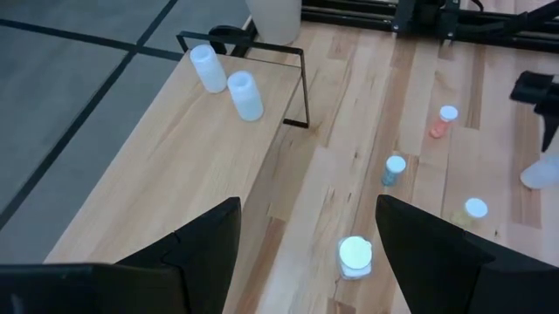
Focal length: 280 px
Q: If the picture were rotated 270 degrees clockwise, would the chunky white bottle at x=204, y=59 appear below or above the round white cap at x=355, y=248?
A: below
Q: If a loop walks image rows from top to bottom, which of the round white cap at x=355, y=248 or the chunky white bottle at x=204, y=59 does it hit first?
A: the chunky white bottle
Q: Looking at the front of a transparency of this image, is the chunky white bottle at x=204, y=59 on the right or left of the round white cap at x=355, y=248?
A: left
